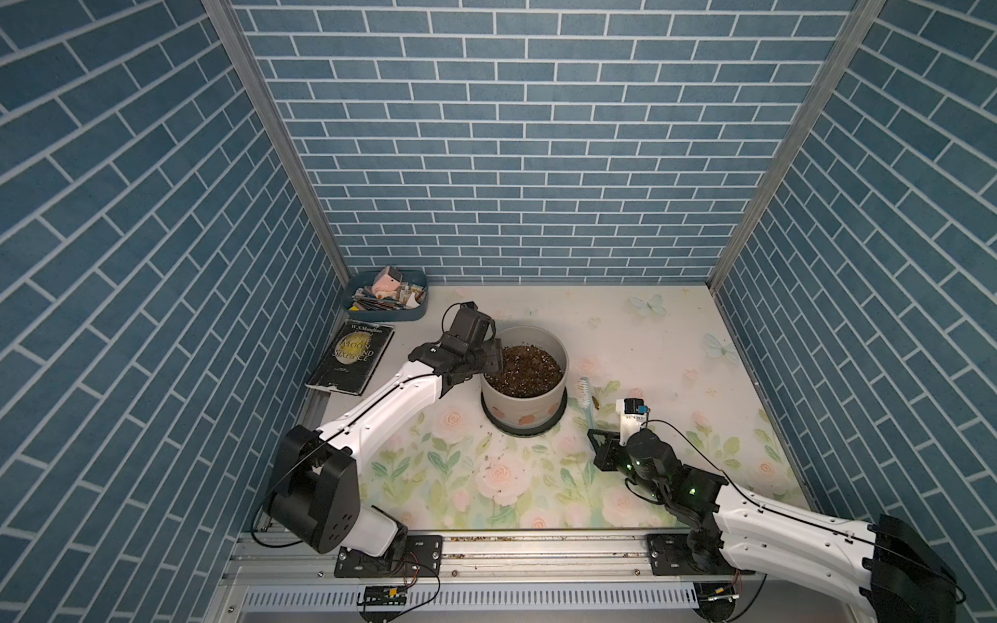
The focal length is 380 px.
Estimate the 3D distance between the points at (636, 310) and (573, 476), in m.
0.55
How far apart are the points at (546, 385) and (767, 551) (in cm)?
48.1
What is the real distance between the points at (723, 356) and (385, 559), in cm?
95.2
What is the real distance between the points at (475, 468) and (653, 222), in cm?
81.5
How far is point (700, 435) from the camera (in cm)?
92.0
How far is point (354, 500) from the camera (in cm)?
45.4
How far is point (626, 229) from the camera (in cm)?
110.5
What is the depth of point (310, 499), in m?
0.44
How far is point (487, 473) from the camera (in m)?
0.86
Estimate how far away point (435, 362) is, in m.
0.59
